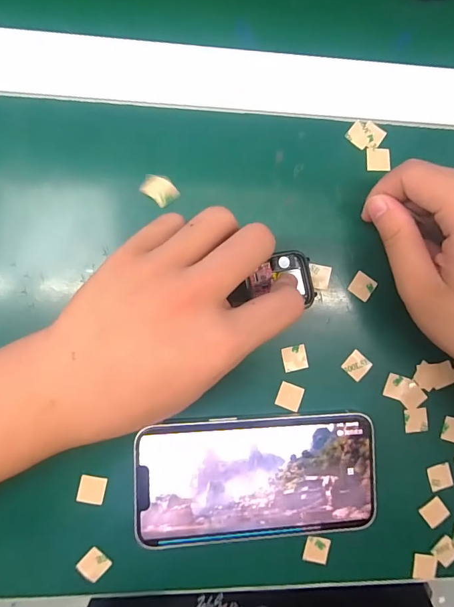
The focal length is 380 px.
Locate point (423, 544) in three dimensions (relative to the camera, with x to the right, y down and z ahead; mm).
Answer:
(128, 156, 248)

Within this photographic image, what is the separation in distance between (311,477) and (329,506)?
2.1 cm

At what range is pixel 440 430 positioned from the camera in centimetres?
24.6

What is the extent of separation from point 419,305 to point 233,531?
17.0 centimetres

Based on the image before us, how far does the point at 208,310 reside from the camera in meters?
0.166

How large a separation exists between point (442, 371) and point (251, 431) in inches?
5.18

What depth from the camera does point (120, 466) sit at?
23.3 cm

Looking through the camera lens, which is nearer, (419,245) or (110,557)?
(419,245)

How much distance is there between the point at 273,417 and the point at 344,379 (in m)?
0.052

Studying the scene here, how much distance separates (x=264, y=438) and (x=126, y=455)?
0.082 m

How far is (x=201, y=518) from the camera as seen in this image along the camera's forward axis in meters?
0.231

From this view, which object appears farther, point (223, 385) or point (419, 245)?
point (223, 385)

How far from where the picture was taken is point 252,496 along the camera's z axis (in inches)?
9.13

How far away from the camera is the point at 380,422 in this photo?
24.3cm

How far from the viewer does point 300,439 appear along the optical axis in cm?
23.4

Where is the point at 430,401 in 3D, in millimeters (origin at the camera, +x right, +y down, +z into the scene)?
(134, 64, 245)

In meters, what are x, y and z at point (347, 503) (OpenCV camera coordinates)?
(0.075, 0.123, 0.236)

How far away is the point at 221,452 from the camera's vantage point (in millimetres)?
230

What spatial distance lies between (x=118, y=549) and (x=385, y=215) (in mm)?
252

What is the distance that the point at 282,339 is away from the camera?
0.238m

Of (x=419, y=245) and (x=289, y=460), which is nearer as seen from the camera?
(x=419, y=245)
